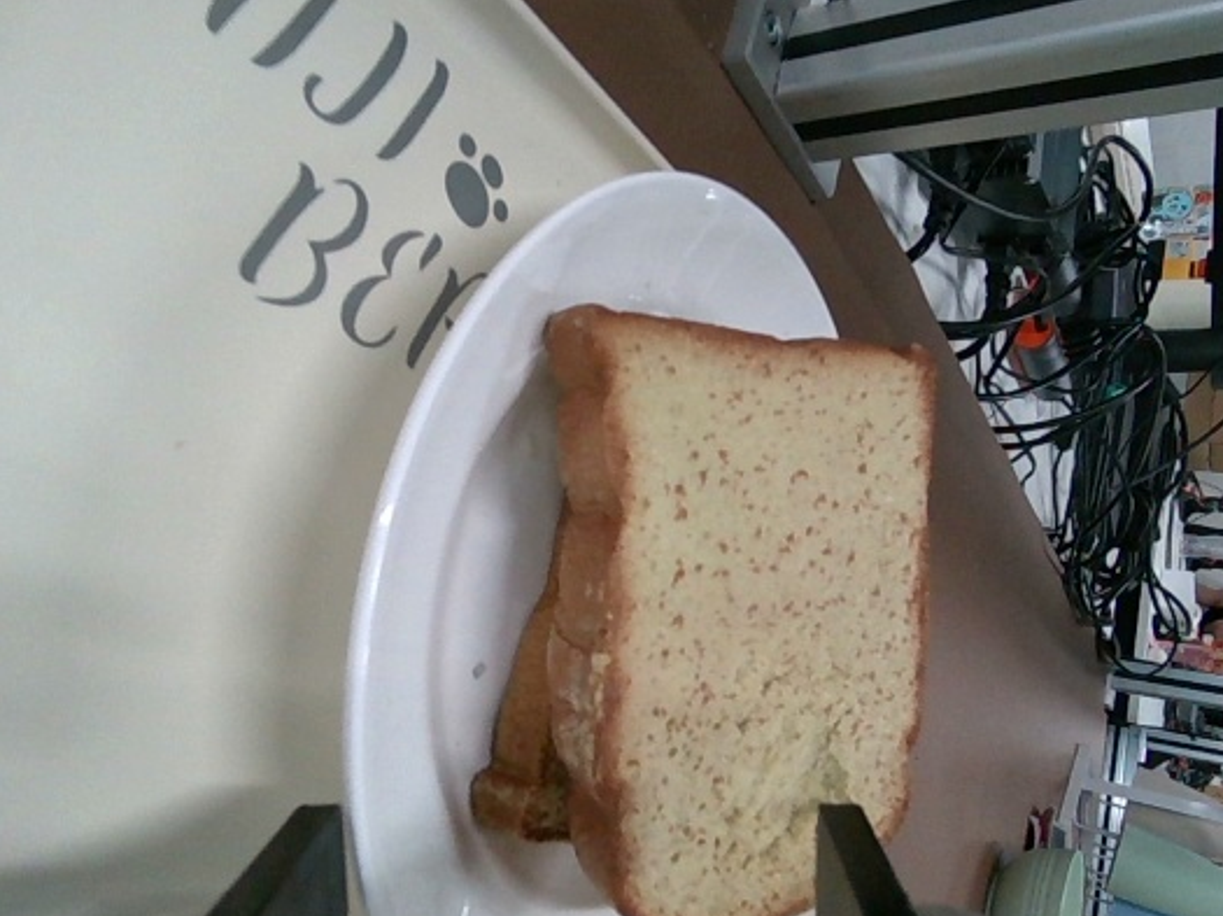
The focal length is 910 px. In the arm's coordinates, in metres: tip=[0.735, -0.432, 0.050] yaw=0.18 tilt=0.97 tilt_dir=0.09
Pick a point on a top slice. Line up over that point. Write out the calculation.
Top slice: pixel (762, 618)
Spot straight below the gripper: (427, 774)
Error right in the image ≈ 0.065 m
Error up in the image ≈ 0.023 m
Image right, in the arm's axes = (cos(yaw), sin(yaw)) = (cos(0.18), sin(0.18)) = (0.984, 0.179)
Image up, in the arm's axes = (-sin(yaw), cos(yaw)) = (-0.179, 0.984)
Move = error right × image right + error up × image up = 0.065 × (0.984, 0.179) + 0.023 × (-0.179, 0.984) = (0.060, 0.034) m
Goal = tip + move = (0.735, -0.432) + (0.060, 0.034) = (0.795, -0.398) m
Distance to move = √(0.060² + 0.034²) = 0.069 m
Lined up before moving (within 0.02 m)? 0.069 ≥ 0.02, so no
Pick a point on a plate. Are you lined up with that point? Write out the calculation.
Plate: pixel (434, 618)
Spot straight below the gripper: (427, 774)
Error right in the image ≈ 0.009 m
Error up in the image ≈ 0.030 m
Image right, in the arm's axes = (cos(yaw), sin(yaw)) = (cos(0.18), sin(0.18)) = (0.984, 0.179)
Image up, in the arm's axes = (-sin(yaw), cos(yaw)) = (-0.179, 0.984)
Move = error right × image right + error up × image up = 0.009 × (0.984, 0.179) + 0.030 × (-0.179, 0.984) = (0.003, 0.031) m
Goal = tip + move = (0.735, -0.432) + (0.003, 0.031) = (0.738, -0.401) m
Distance to move = √(0.003² + 0.031²) = 0.031 m
Lined up (within 0.02 m)? 0.031 ≥ 0.02, so no
